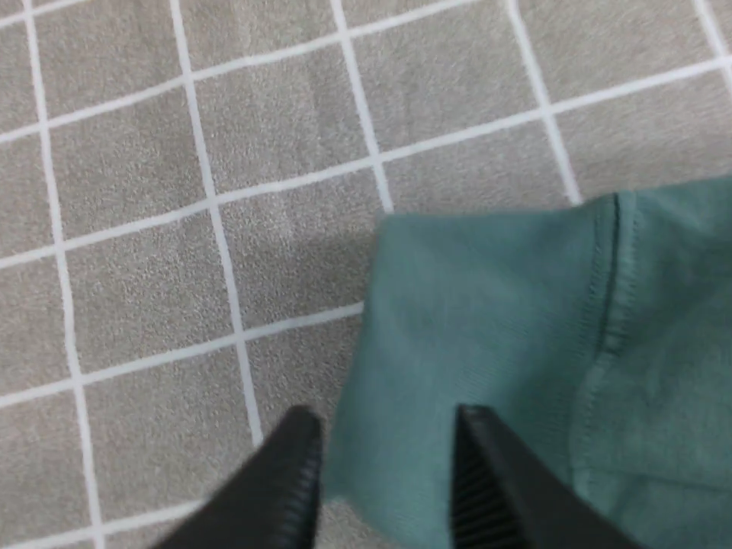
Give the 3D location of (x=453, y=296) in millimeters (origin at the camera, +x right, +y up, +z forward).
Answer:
(21, -5, 166)

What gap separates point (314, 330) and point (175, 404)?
40mm

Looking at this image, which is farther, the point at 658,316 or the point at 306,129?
the point at 306,129

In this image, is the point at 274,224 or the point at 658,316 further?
the point at 274,224

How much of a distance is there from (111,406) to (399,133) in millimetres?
102

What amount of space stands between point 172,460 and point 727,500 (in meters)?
0.126

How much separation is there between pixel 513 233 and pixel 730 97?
60 mm

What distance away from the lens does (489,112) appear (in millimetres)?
174

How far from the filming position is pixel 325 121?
183mm

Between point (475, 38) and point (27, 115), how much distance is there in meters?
0.129

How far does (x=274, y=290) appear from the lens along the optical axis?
175mm

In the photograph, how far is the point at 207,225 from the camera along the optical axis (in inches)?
7.21

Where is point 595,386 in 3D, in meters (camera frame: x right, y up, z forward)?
(0.052, -0.025, 0.155)

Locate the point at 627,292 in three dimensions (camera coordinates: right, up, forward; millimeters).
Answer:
(61, -4, 159)

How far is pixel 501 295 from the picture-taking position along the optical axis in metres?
0.165

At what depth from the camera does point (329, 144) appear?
18.1 centimetres

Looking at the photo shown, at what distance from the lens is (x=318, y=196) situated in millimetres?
179

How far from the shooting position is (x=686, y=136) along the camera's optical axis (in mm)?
163

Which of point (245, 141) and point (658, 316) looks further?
point (245, 141)

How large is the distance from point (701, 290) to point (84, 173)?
162mm

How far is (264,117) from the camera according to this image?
18.7 centimetres
